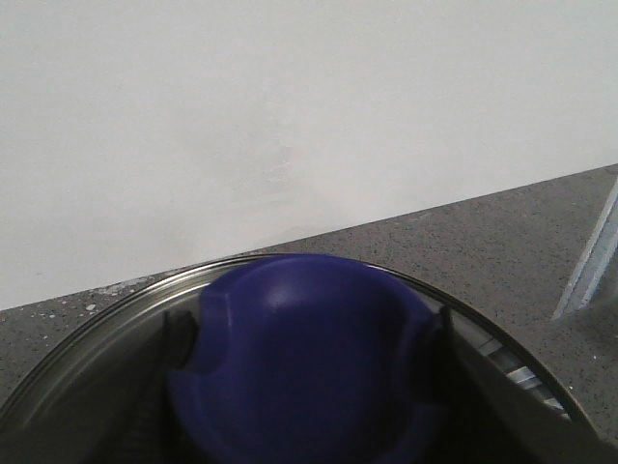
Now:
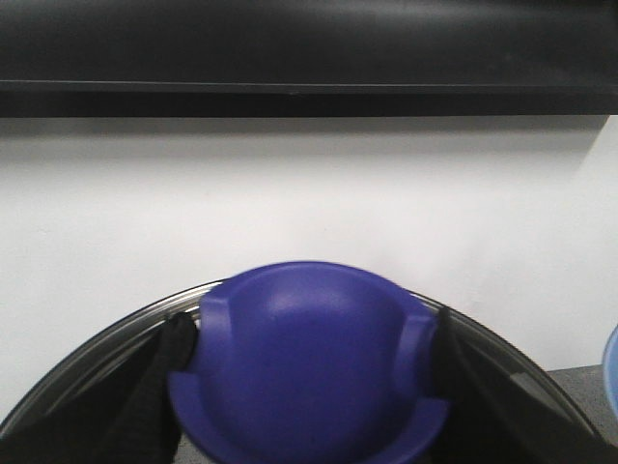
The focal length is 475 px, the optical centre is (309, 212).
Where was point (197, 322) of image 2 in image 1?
on the gripper
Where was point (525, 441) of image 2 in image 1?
on the gripper
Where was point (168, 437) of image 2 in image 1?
on the gripper
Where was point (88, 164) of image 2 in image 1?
out of view
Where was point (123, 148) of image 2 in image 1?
out of view
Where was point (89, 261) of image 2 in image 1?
out of view
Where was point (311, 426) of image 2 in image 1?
moved
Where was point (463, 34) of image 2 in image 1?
out of view
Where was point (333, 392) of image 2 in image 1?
moved
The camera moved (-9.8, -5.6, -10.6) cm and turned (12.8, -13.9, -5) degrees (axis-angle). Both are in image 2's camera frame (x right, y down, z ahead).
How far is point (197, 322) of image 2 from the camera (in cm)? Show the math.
Match in image 1: it moves with the camera, so can't triangulate
Estimated depth ≈ 11.2 cm
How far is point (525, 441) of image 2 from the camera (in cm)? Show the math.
Match in image 1: it moves with the camera, so can't triangulate
Estimated depth ≈ 6.8 cm
